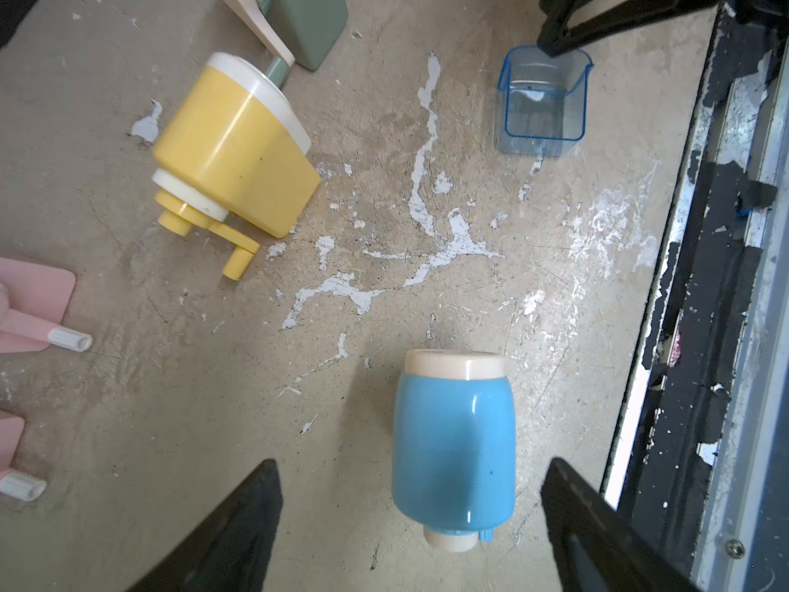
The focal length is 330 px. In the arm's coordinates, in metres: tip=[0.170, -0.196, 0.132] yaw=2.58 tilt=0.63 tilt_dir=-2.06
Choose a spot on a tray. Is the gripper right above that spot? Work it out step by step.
Tray: pixel (544, 102)
Spot straight below the gripper: (422, 439)
Gap right in the image ≈ 0.087 m
Gap up in the image ≈ 0.198 m
Image right, in the arm's axes = (cos(yaw), sin(yaw)) = (cos(2.58), sin(2.58)) = (-0.846, 0.533)
Image up, in the arm's axes = (-sin(yaw), cos(yaw)) = (-0.533, -0.846)
Move = gap right · image right + gap up · image up = 0.087 · (-0.846, 0.533) + 0.198 · (-0.533, -0.846) = (-0.179, -0.121) m
New position = tip + move = (0.170, -0.196) + (-0.179, -0.121) = (-0.009, -0.317) m
Distance to move = √((-0.179)² + (-0.121)²) = 0.216 m
Lined up (within 0.02 m)? 0.216 ≥ 0.02, so no
